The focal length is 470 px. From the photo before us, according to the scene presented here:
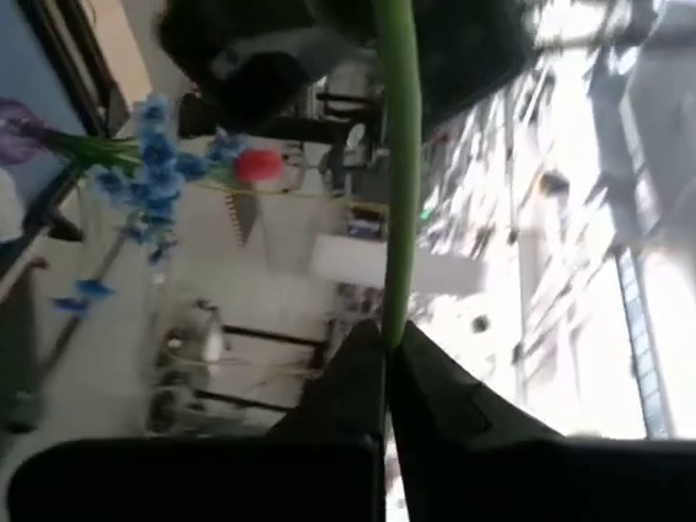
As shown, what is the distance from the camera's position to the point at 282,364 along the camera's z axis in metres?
3.45

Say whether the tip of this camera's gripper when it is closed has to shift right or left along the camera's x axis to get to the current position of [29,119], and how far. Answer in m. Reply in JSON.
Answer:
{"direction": "left", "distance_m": 0.298}

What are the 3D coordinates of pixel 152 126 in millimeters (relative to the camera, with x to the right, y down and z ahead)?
(-143, -98, 341)

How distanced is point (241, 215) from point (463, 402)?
385.9 cm

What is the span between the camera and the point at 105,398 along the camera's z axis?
2252 mm

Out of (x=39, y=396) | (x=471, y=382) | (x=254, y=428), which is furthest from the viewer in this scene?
(x=254, y=428)

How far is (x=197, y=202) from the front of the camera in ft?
9.90

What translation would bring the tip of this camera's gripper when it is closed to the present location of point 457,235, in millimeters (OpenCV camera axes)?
(1119, -280, 4756)

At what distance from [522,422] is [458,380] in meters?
0.01

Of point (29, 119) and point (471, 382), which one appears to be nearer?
point (471, 382)

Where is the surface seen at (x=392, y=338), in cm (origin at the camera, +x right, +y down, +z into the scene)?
(0.9, 1.5, 9.2)

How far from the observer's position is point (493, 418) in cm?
6.3

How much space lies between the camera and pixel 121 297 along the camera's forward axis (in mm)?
2275

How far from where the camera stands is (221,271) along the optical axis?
11.692ft

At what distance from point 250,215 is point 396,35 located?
4.01 metres

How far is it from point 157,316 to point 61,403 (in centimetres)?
79.0

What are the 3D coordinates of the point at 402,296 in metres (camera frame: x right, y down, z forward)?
(0.010, 0.007, 0.089)

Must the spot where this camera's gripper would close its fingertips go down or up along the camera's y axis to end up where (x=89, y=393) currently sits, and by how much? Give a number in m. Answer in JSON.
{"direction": "down", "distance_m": 0.594}

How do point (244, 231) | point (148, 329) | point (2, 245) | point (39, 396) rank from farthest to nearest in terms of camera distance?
point (244, 231) > point (148, 329) > point (39, 396) > point (2, 245)

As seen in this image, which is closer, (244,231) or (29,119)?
(29,119)

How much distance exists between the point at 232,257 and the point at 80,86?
10.555 ft

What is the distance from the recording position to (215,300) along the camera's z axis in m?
3.50

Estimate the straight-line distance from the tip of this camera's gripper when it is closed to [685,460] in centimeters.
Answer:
7.7

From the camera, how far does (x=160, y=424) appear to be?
2.80m

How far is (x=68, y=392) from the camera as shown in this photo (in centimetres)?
197.5

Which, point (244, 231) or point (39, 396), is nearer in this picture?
point (39, 396)

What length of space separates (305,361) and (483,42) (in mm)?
3377
